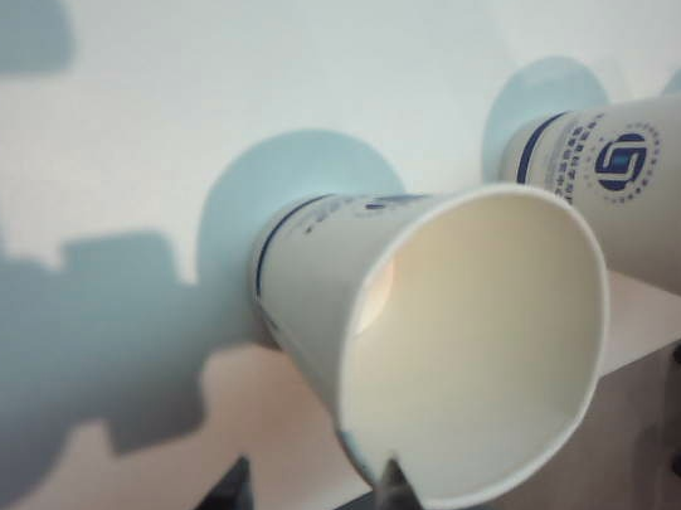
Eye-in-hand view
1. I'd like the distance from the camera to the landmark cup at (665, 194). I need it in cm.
15.5
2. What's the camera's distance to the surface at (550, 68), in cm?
22.4
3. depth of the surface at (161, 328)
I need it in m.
0.172
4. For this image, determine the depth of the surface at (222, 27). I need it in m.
0.164
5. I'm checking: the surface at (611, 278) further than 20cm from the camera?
yes
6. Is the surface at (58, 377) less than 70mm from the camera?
no
